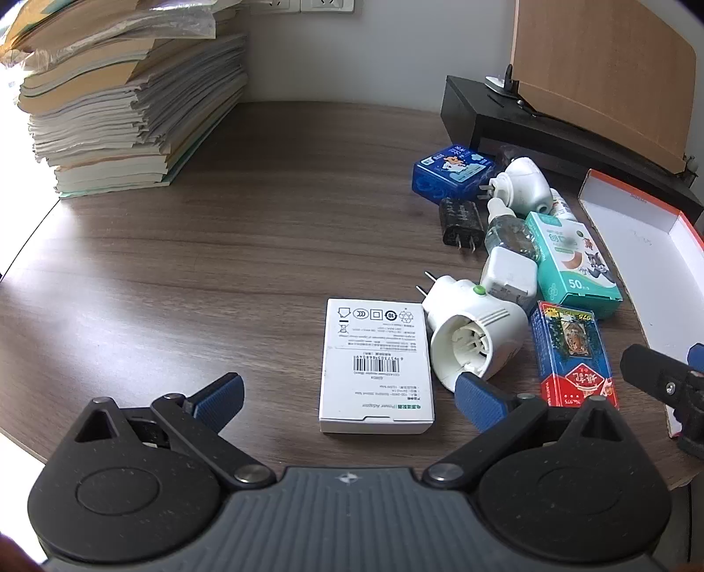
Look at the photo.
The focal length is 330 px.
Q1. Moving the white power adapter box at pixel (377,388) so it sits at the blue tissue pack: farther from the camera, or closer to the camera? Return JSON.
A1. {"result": "farther"}

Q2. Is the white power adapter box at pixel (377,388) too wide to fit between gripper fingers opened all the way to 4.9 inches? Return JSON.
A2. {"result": false}

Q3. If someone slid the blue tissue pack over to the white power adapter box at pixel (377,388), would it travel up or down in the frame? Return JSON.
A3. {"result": "down"}

